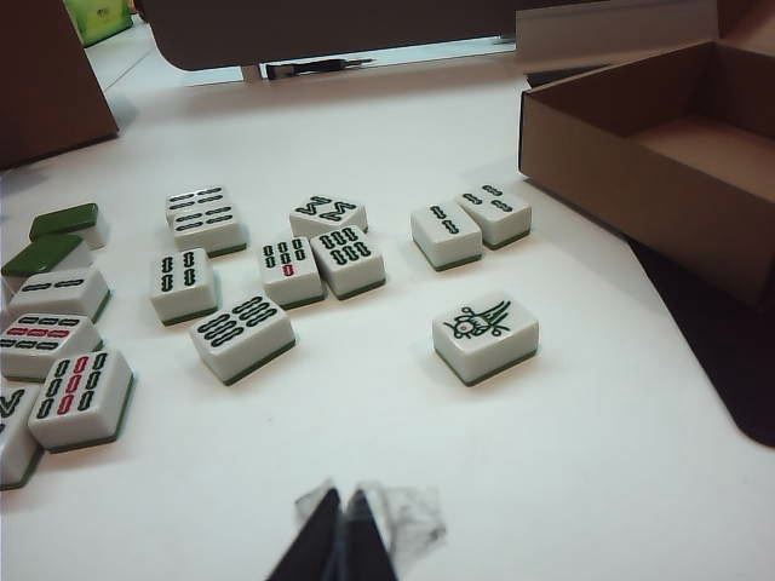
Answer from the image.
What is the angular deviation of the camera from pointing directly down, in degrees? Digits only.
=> 52
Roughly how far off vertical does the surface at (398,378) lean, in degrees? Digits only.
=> 90
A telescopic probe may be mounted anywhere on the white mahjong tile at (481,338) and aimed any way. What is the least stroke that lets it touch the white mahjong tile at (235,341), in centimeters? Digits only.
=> 7.6
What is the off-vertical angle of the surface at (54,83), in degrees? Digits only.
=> 3
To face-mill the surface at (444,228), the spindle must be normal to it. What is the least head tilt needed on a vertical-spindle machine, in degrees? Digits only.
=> 1
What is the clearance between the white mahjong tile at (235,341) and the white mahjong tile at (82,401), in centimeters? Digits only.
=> 3.3
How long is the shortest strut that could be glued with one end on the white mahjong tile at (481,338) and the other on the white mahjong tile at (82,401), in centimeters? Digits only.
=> 15.4
